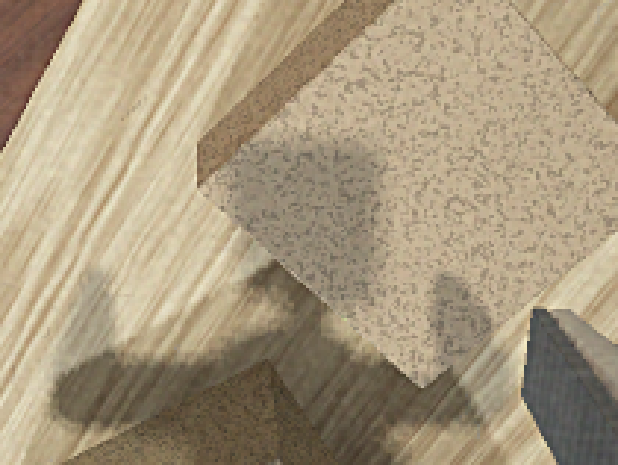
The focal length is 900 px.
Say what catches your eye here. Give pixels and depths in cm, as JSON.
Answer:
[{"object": "box", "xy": [425, 160], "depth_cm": 25.4}]

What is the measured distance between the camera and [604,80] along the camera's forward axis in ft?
0.959

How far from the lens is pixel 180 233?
0.299 m

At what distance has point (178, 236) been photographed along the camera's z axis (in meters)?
0.299

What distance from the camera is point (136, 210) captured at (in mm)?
293

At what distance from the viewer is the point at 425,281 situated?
0.891ft
